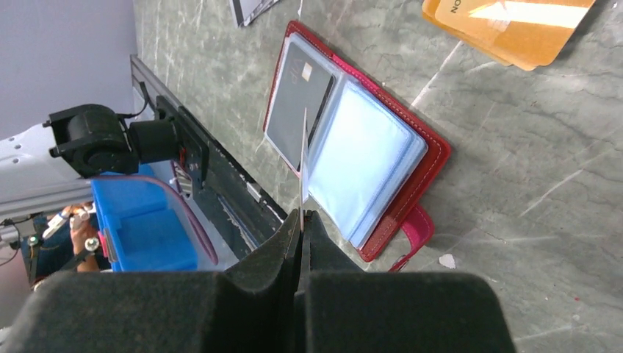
Question: What's the z-distance of the surface at <555, 320> from the camera? Tell me briefly.
Answer: Looks like 143 mm.

Question: How much distance separates the camera from the surface at <65, 328>? Tell me briefly.
Answer: I'd estimate 30 mm.

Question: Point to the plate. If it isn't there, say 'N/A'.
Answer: N/A

Question: Locate the open card holder with one point. If it isn't there, say 'N/A'.
Answer: <367, 158>

